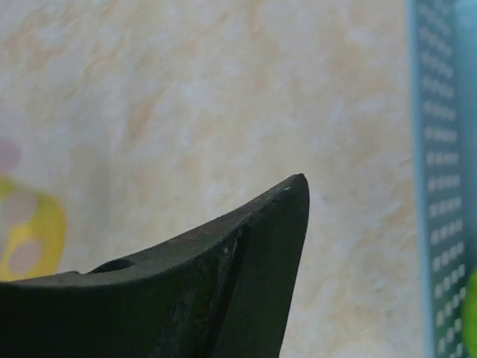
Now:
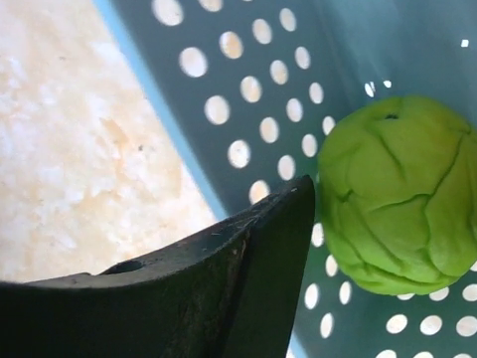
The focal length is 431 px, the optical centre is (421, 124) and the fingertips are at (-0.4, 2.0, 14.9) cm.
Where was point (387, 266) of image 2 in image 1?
out of view
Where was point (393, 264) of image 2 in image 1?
out of view
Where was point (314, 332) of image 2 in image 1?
out of view
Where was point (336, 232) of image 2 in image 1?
[474, 319]
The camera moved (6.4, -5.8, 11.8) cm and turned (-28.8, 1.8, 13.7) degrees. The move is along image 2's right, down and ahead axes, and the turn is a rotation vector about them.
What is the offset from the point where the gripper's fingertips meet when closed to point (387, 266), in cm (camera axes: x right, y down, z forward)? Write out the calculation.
Match in image 1: out of view, so can't triangulate
Depth by eye ≈ 13.1 cm
Right of the camera = (x - centre x) * depth / focal length = (387 - 421) * 13.1 / 431 = -1.0 cm
Down from the camera = (y - centre y) * depth / focal length = (266 - 124) * 13.1 / 431 = 4.3 cm
Offset = (right, down, depth) - fingertips = (-1.0, 4.3, 13.1) - (-0.4, 2.0, 14.9) = (-0.6, 2.3, -1.8) cm
Between the fingers? maybe
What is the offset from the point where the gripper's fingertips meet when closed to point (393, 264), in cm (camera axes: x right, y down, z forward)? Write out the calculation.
Match in image 1: out of view, so can't triangulate
Depth by eye ≈ 13.0 cm
Right of the camera = (x - centre x) * depth / focal length = (393 - 421) * 13.0 / 431 = -0.8 cm
Down from the camera = (y - centre y) * depth / focal length = (264 - 124) * 13.0 / 431 = 4.2 cm
Offset = (right, down, depth) - fingertips = (-0.8, 4.2, 13.0) - (-0.4, 2.0, 14.9) = (-0.4, 2.2, -1.9) cm
Between the fingers? maybe
